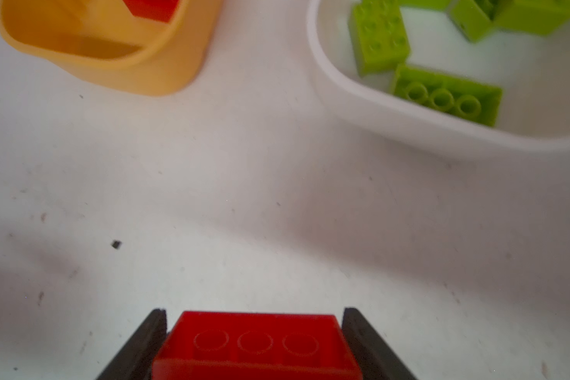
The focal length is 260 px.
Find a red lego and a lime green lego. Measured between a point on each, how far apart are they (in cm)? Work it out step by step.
Red lego: at (259, 372), depth ≈ 6.1 cm
Lime green lego: at (454, 95), depth ≈ 17.5 cm
Offset in the image plane ≈ 16.6 cm
Depth offset = 17.5 - 6.1 = 11.4 cm
Total distance = √(offset in the image plane² + depth offset²) = √(16.6² + 11.4²) = 20.1 cm
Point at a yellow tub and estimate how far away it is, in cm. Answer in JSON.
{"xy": [63, 18], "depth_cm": 24.9}
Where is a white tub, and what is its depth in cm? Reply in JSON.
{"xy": [534, 62], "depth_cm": 18.5}
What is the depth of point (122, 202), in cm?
22.5
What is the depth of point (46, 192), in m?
0.241
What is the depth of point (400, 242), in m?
0.182
